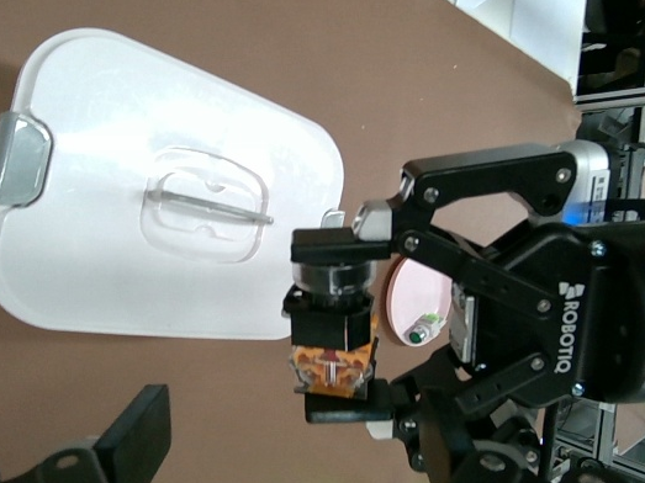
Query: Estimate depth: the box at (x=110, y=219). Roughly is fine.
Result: 0.38 meters
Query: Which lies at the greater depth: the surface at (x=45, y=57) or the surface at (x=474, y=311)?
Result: The surface at (x=45, y=57)
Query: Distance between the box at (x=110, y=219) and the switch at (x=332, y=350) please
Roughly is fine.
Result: 0.25 meters
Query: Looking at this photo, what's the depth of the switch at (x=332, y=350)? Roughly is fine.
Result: 0.21 meters
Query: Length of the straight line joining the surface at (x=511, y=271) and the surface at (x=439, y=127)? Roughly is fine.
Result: 0.75 meters
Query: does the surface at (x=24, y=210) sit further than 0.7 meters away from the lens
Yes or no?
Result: No
